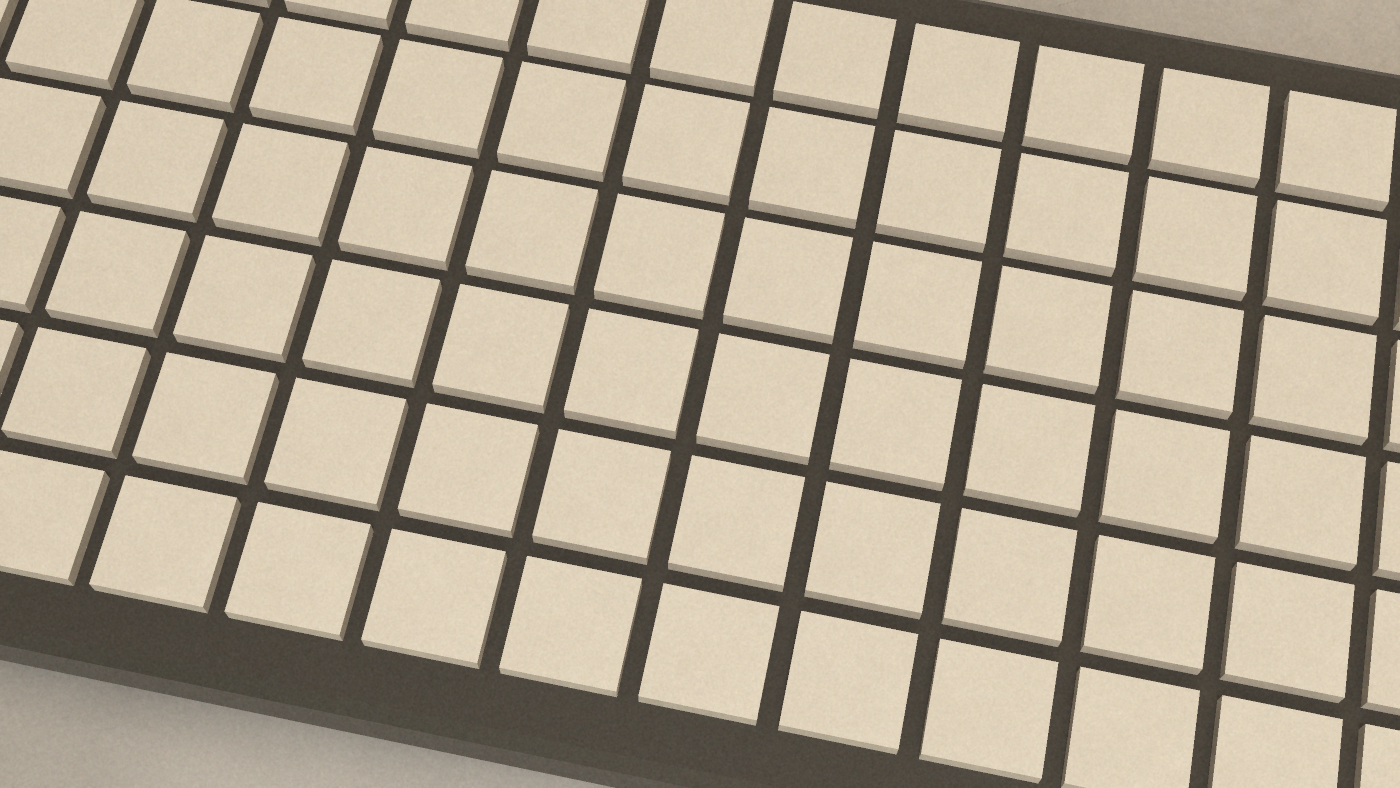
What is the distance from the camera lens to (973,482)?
0.29 metres

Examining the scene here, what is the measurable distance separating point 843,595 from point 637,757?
0.115 feet

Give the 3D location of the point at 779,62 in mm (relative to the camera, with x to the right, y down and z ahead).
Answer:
(12, -51, 319)

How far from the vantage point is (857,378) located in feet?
0.97

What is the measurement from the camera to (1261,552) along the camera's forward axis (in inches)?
11.37

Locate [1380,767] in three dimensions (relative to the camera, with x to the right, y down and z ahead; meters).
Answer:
(0.089, 0.049, 0.275)

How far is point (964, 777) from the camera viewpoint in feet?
0.91

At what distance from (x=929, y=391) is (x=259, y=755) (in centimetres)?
10.7

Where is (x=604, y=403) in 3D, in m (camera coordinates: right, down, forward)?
(-0.013, 0.001, 0.294)

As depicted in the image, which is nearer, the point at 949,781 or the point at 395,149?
the point at 949,781

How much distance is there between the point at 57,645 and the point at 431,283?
7.2 cm

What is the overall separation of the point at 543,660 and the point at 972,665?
57mm

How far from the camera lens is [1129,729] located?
10.88 inches

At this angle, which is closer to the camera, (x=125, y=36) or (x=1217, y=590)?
(x=1217, y=590)

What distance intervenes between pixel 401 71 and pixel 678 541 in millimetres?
85

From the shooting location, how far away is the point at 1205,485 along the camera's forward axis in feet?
0.95

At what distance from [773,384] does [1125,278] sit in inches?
2.16

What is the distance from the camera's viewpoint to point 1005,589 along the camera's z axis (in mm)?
284

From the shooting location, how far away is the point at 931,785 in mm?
276

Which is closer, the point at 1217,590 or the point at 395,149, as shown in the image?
the point at 1217,590

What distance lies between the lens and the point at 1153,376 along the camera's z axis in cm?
29.6
